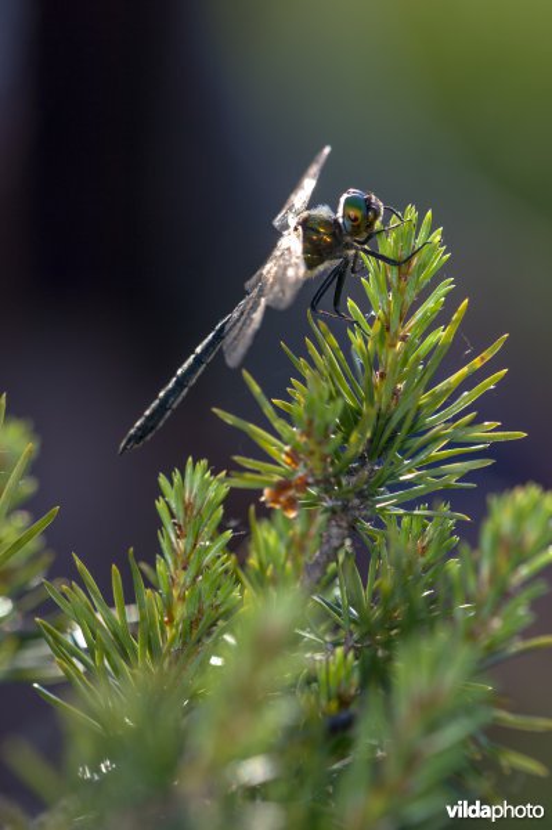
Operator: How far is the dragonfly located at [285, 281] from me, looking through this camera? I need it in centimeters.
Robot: 16.8cm
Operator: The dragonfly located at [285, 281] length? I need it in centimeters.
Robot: 4.7cm
